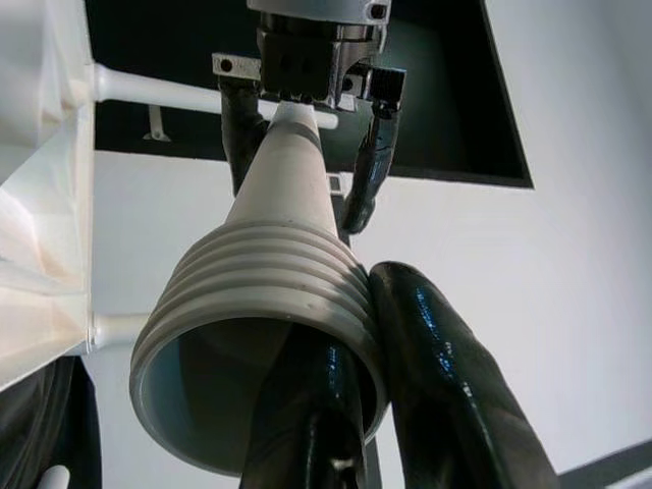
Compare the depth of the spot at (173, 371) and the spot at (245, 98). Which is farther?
the spot at (245, 98)

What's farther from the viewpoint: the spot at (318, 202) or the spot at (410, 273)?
the spot at (318, 202)

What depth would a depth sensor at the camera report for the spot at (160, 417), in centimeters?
8.0 centimeters

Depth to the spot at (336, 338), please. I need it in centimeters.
6.7 centimeters

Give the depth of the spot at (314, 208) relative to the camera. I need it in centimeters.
10.9 centimeters

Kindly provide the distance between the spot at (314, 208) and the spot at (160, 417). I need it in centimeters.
5.9 centimeters

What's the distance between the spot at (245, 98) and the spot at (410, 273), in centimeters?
15.0 centimeters

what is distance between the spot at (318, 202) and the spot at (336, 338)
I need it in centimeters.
5.4 centimeters

